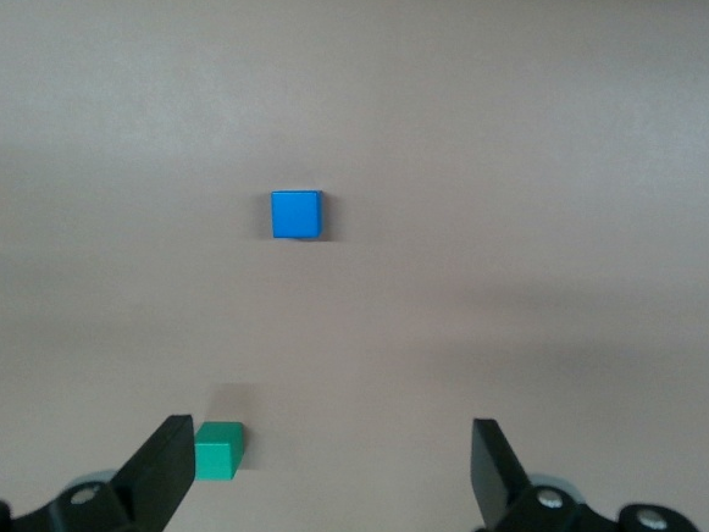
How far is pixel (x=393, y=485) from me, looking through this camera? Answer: 617 millimetres
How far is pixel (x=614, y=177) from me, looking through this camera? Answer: 535 millimetres
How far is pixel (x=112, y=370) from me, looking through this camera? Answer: 598 millimetres
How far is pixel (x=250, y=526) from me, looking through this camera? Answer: 635 millimetres
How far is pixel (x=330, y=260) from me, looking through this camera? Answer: 564 millimetres
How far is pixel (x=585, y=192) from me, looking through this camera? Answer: 540 millimetres
